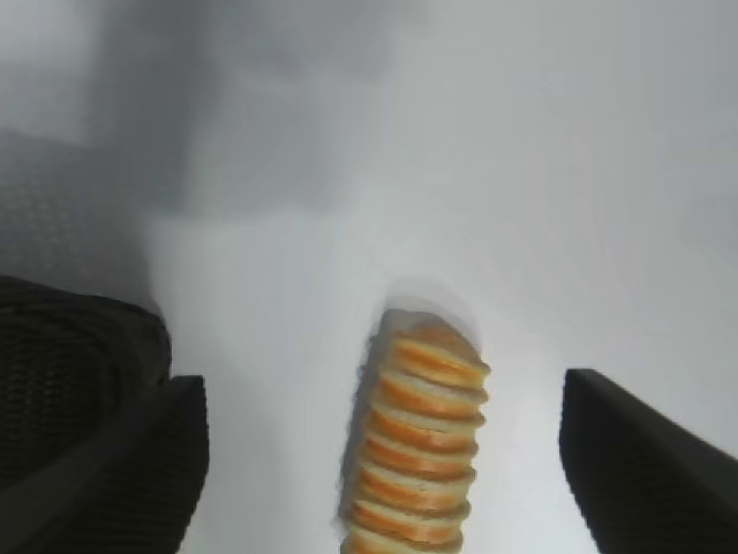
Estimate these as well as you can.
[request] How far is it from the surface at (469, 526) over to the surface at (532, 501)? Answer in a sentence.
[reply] In the real scene, the surface at (469, 526) and the surface at (532, 501) are separated by 3.7cm, point to point.
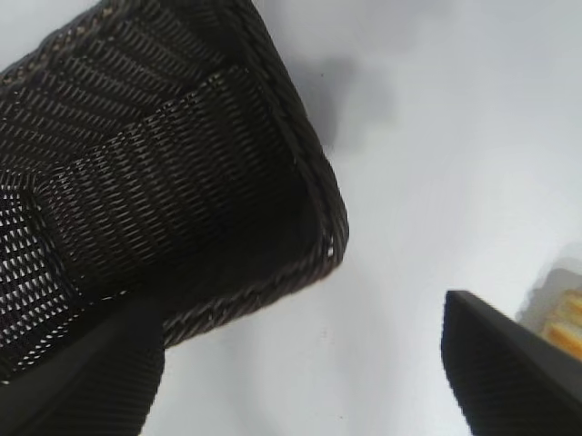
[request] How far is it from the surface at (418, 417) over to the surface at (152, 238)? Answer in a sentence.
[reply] In the real scene, the surface at (418, 417) and the surface at (152, 238) are separated by 22.6cm, point to point.
